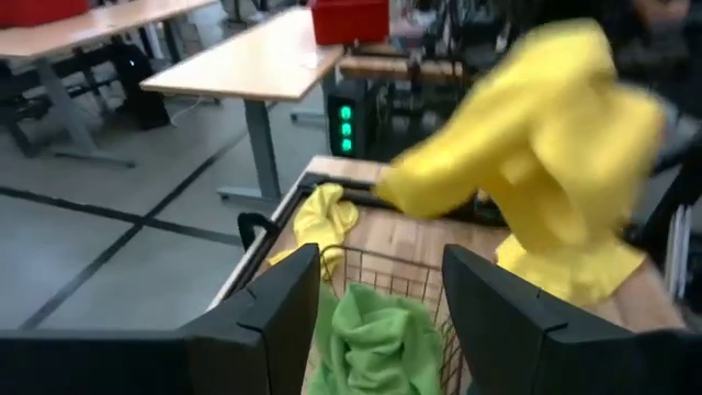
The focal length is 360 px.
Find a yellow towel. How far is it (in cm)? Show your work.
Pixel: (327, 215)
Edge pixels: (294, 219), (344, 236)
Apparent size = sqrt((344 - 294)^2 + (236 - 219)^2) = 53 px
True size ≈ 11.2 cm
Depth = focal length * true size / apparent size = 360 * 11.2 / 53 = 76.1 cm
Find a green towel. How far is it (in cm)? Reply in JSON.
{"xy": [376, 335], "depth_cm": 45.0}
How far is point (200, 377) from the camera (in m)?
0.037
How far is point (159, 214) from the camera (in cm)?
217.4
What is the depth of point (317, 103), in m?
3.317
